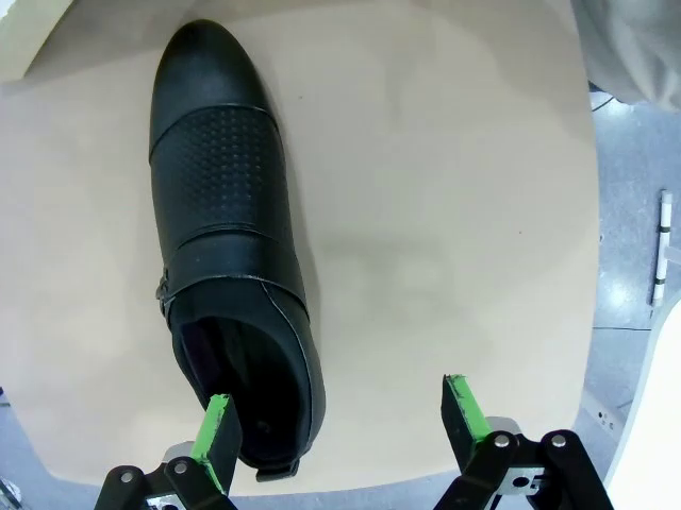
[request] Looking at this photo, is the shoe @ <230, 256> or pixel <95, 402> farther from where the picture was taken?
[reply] pixel <95, 402>
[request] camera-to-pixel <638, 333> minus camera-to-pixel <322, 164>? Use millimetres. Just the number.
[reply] 1047
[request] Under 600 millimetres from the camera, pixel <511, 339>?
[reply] yes
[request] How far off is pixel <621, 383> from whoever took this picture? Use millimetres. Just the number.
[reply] 1348
